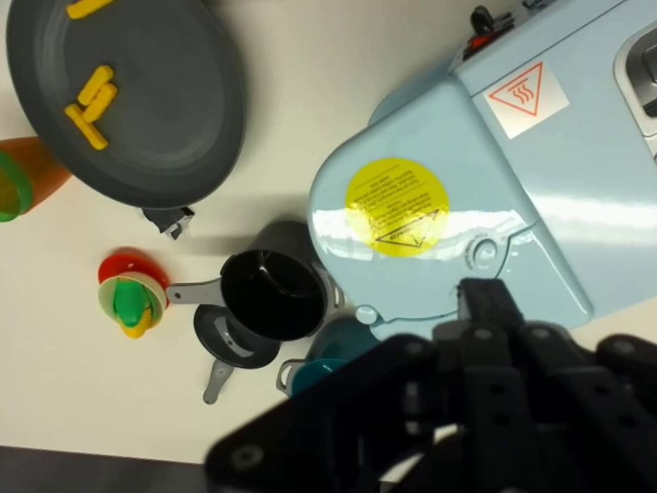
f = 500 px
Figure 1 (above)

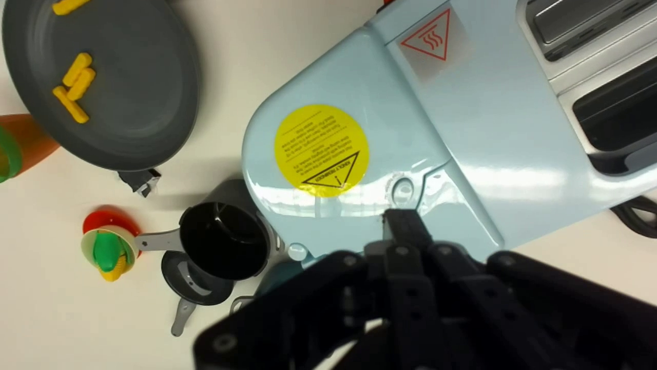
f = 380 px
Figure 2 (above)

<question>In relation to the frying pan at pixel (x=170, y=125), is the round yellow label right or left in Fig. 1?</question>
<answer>right</answer>
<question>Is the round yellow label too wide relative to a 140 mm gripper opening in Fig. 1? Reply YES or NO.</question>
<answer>NO</answer>
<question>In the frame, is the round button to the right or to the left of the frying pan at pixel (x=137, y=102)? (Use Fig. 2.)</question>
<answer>right</answer>
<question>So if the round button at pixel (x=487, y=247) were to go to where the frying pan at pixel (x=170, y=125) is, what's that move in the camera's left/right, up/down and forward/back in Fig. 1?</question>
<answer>289 mm left, 129 mm up and 227 mm forward</answer>
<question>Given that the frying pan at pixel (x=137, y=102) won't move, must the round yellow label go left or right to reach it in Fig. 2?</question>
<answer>left</answer>
